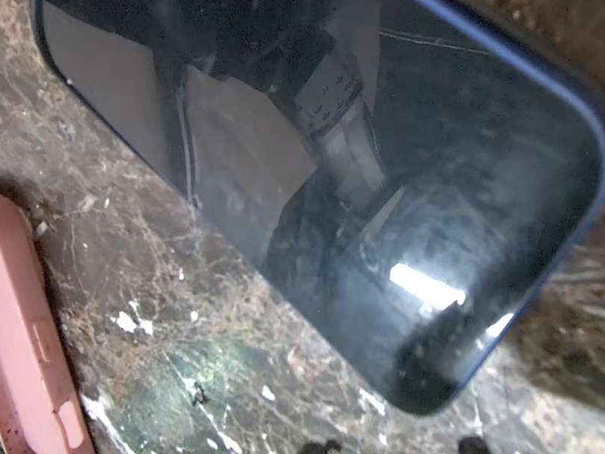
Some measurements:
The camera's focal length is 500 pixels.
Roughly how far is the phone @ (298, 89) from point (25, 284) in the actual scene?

About 165 mm

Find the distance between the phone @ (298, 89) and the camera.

About 96 mm

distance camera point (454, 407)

About 117 mm

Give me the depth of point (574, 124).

About 64 mm

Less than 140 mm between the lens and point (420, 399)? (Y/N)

Y

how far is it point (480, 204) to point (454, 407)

About 58 mm

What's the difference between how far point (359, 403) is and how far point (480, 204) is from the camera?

About 58 mm

